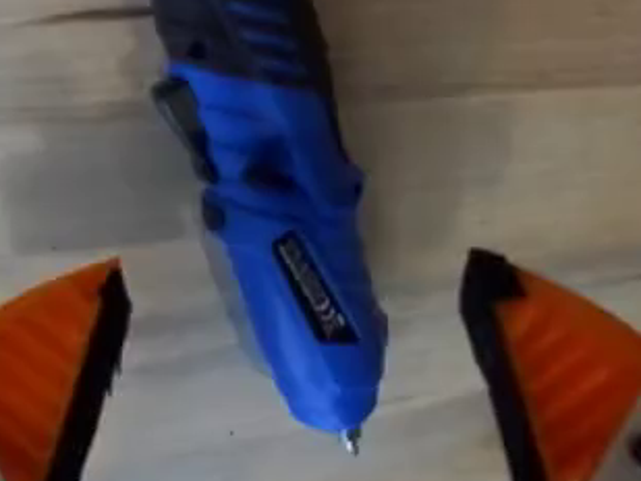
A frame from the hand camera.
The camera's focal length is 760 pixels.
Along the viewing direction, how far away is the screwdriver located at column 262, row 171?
0.240 meters
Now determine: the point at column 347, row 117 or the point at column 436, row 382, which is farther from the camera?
The point at column 436, row 382
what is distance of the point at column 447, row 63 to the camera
0.289 meters
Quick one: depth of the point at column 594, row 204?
0.344 meters
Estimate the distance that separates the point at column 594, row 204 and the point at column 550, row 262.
0.032 meters
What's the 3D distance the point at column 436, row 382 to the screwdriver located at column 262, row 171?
0.167 meters
